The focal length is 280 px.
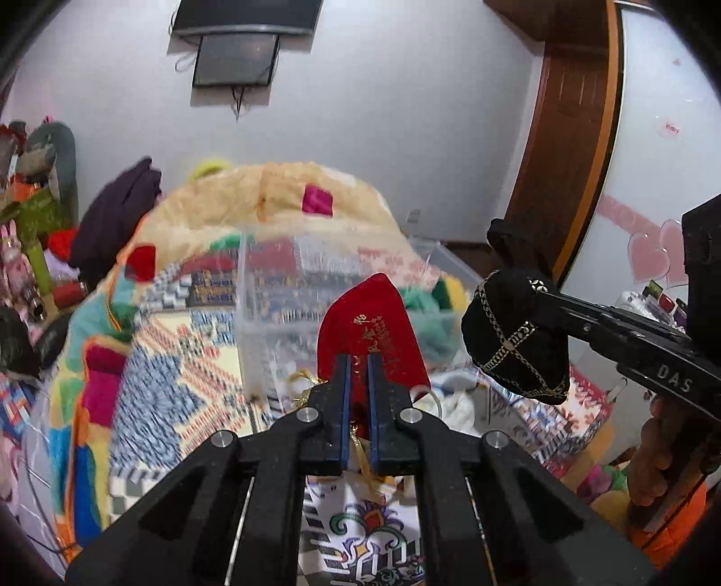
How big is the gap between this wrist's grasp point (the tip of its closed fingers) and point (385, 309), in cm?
2.9

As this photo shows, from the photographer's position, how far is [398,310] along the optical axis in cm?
13.6

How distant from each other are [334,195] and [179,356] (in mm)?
618

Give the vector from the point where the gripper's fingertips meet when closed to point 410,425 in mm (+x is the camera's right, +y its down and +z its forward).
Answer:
(14, 2, -61)

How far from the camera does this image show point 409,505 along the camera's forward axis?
142 mm

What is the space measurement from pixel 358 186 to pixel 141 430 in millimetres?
799

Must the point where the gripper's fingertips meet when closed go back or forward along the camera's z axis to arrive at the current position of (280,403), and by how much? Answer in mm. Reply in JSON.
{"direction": "forward", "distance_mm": 64}

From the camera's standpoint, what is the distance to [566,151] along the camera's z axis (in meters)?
1.362

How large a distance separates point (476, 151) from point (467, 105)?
1.184ft

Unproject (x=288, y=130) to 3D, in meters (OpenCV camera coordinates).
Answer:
(-0.381, -0.840, 1.239)

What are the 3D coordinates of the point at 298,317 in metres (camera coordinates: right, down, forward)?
(-0.065, 0.027, 0.285)

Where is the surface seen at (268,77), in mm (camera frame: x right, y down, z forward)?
(-439, -1017, 973)

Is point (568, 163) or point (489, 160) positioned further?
point (489, 160)

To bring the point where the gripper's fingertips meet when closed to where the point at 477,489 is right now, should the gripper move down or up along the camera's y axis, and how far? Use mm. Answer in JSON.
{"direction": "down", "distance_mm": 19}

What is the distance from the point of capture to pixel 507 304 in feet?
0.491

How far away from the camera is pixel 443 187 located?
5.870ft

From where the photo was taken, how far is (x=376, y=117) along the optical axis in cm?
135.6

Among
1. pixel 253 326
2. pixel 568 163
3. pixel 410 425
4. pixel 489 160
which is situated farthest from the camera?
pixel 489 160

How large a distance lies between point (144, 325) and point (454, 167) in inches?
77.11

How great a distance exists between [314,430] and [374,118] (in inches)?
64.51

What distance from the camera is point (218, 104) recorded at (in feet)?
3.316

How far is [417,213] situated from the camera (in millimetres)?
1850

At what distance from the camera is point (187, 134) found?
1031 mm

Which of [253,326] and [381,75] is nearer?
[253,326]

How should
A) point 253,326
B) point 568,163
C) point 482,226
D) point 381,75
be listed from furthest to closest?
1. point 482,226
2. point 568,163
3. point 381,75
4. point 253,326

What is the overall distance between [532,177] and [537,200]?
19.9 cm
